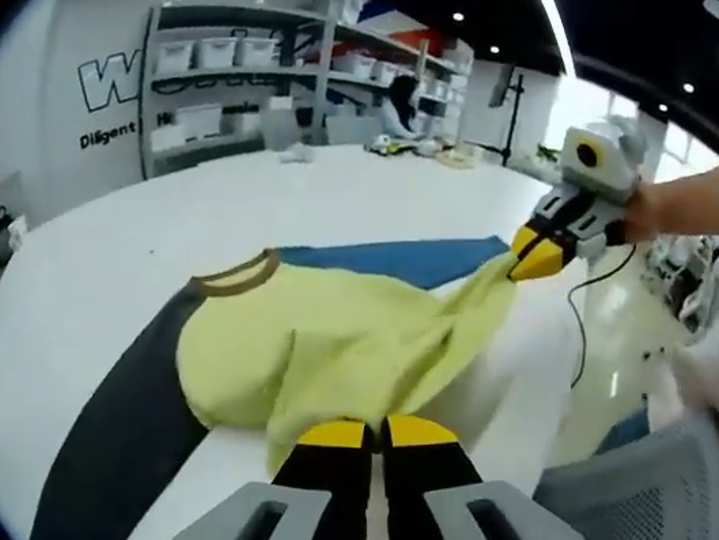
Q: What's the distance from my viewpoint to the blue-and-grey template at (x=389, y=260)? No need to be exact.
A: 18 in
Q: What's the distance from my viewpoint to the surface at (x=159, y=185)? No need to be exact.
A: 28 in
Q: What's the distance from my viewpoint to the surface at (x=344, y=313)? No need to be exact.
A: 13 in
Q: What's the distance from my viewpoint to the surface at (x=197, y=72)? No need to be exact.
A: 55 in
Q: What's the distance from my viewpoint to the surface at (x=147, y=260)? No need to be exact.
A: 15 in
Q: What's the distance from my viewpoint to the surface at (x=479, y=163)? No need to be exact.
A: 58 in
